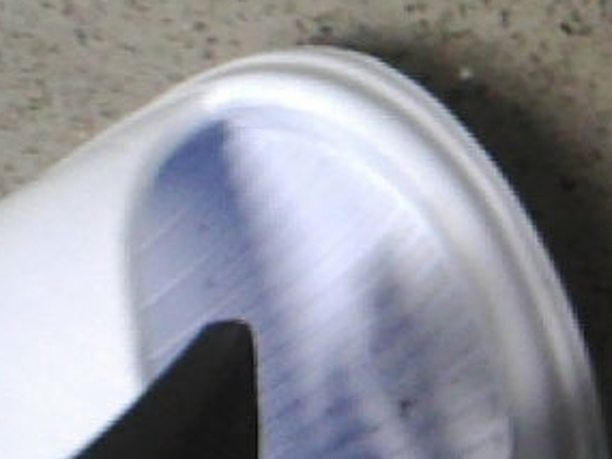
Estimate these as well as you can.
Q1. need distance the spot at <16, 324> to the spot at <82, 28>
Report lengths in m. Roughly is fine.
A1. 0.09

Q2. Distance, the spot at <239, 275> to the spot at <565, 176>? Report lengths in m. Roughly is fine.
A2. 0.05

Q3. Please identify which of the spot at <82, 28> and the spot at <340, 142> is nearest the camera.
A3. spot at <340, 142>

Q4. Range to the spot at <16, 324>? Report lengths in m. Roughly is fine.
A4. 0.15

